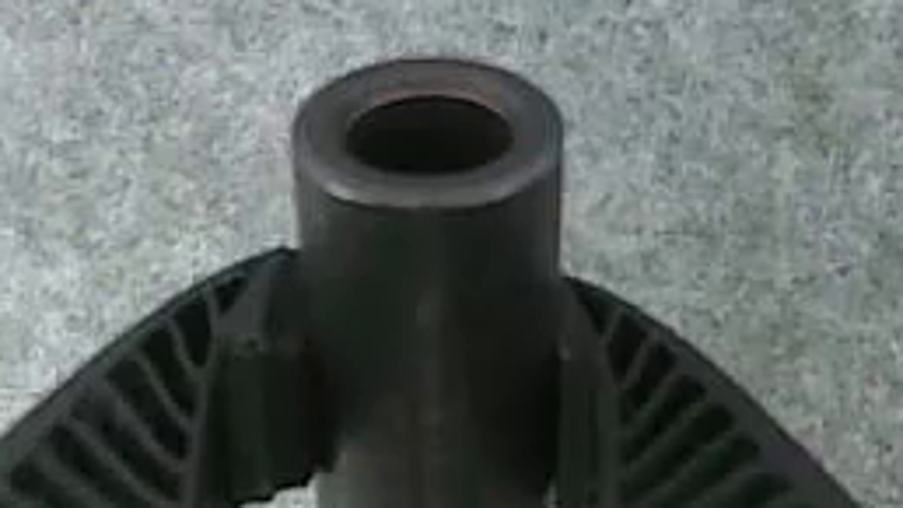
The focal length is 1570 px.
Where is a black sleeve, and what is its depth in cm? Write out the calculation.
Pixel: (425, 268)
Edge pixels: (306, 321), (561, 316)
Span in the image = √((561 − 306)² + (321 − 316)²) = 255 px
Actual span ≈ 1.9 cm
Distance = focal length × actual span ÷ span in the image = 1570 × 1.9 ÷ 255 = 11.7 cm
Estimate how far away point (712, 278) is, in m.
0.231
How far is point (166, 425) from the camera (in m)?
0.110
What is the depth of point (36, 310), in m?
0.246
